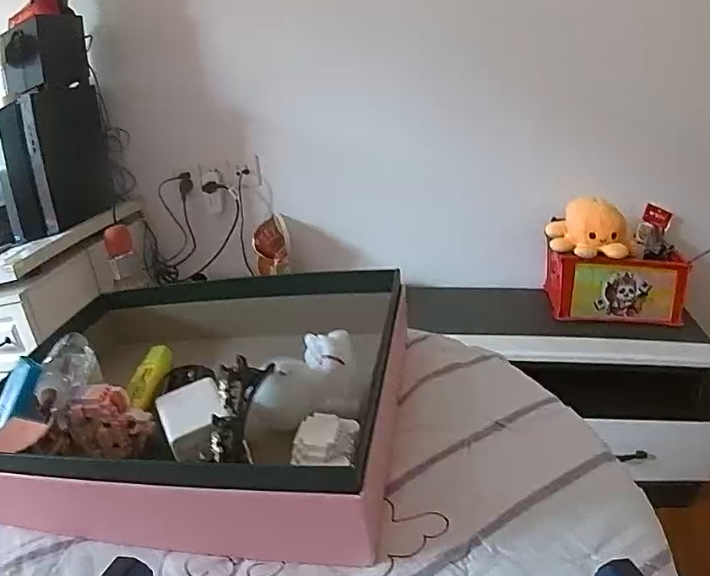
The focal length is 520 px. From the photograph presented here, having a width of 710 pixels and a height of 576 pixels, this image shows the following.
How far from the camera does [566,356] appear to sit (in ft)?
3.18

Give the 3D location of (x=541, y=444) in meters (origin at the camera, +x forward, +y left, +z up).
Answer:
(0.271, -0.106, -0.085)

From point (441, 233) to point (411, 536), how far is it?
3.723 ft

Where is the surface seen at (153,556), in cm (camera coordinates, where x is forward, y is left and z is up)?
(22.2, 10.4, -12.9)

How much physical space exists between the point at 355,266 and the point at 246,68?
0.60m

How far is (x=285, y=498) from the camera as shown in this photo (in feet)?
0.66

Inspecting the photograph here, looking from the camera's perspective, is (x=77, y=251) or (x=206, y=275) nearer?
(x=77, y=251)

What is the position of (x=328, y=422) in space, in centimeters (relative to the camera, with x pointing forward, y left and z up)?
(26.8, 1.4, -7.0)

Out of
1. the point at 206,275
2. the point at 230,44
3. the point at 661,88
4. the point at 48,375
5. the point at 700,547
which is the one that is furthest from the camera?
the point at 206,275

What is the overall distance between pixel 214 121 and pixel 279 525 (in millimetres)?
1274

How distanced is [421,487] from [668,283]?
3.380 feet

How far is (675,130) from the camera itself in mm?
1097

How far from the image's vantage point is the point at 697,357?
92.2 cm

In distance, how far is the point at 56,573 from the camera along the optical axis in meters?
0.21

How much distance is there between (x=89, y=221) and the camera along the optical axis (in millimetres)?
1187

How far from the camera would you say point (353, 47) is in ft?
3.89

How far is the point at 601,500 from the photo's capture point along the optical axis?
0.23m

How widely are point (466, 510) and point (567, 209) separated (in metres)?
1.01

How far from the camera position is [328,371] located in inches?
11.55

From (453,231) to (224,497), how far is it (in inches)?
45.77

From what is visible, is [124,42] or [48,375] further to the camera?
[124,42]

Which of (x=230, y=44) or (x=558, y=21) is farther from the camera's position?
(x=230, y=44)

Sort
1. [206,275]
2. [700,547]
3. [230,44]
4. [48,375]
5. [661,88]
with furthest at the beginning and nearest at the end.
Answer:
[206,275] → [230,44] → [661,88] → [700,547] → [48,375]
